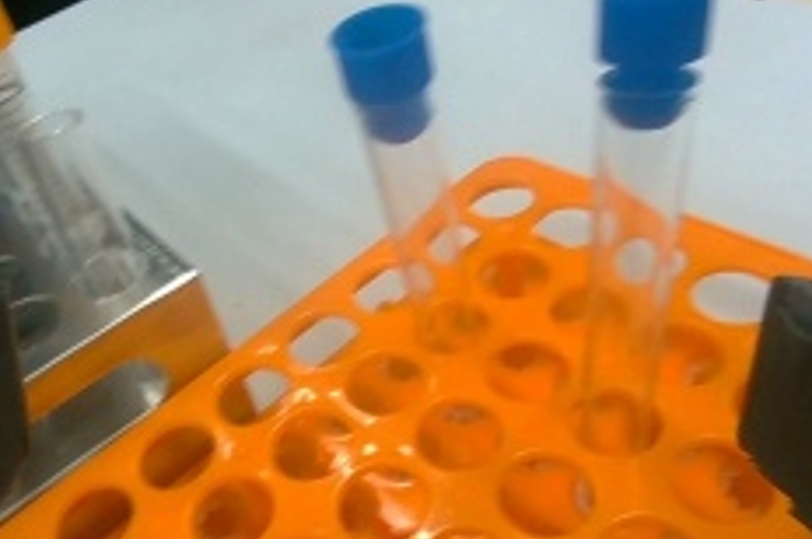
- If a robot told to pick up whichever of the blue-capped tube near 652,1 or the blue cap near 376,43 is on the left grabbed the wrong one, which did it grab?
- The blue-capped tube
- If only the right half of the picture were blacked out, would the blue-capped tube be mostly blacked out too?
- Yes
